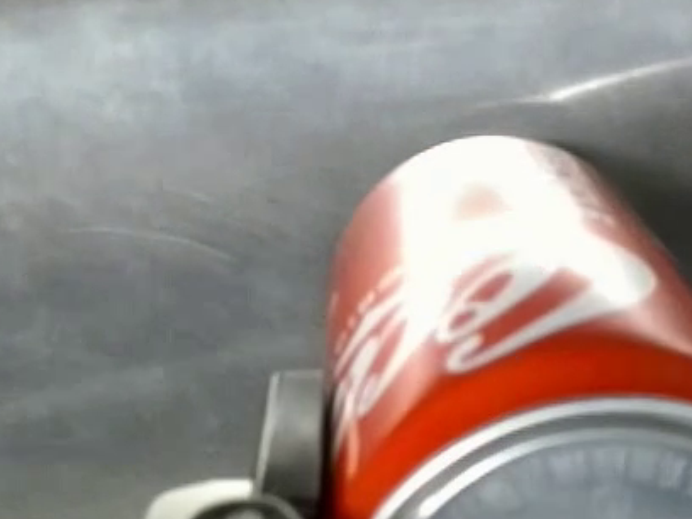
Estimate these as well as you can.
From the camera, how far is the red can at (519, 334)? Tell me briefly. 140 millimetres from the camera.
Of the spot at (236, 511) and the spot at (241, 94), which sits deeper in the scene? Tell me briefly. The spot at (241, 94) is deeper.
Estimate the distance from the camera to the spot at (156, 63). Tell me briefly. Its depth is about 220 millimetres.
I need the actual distance from the spot at (236, 511) to the red can at (519, 334), not the on-screen one. Tell me briefly. I'd say 39 millimetres.
How much distance lies between the spot at (563, 450) and the spot at (265, 11), point to point? Tell me briefly. Just about 111 millimetres.
Which one is farther, camera-wise: the spot at (563, 450) or the spot at (51, 297)? Tell me briefly. I'd go with the spot at (51, 297).
Using depth, how far is the spot at (156, 63) from the spot at (312, 260)? Tell me briefly. Around 44 millimetres, point to point.
how far is the spot at (51, 297) from the spot at (241, 94) in real life
Tell me briefly. About 55 millimetres.
